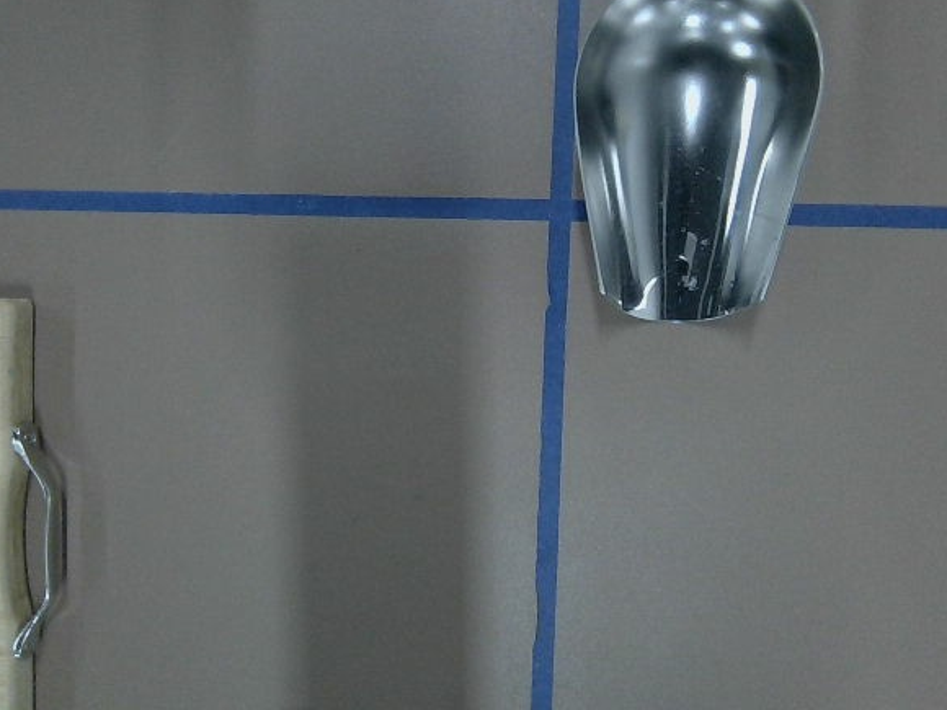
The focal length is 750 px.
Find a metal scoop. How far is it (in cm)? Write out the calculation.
Position in the image: (698, 123)
Edge pixels: (577, 124), (815, 124)
Apparent size = 815 − 577 = 238 px
Real size ≈ 9.5 cm
Depth = focal length × real size / apparent size = 750 × 9.5 / 238 = 29.9 cm
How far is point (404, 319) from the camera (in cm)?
36.0
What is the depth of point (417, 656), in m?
0.366
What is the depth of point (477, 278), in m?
0.355
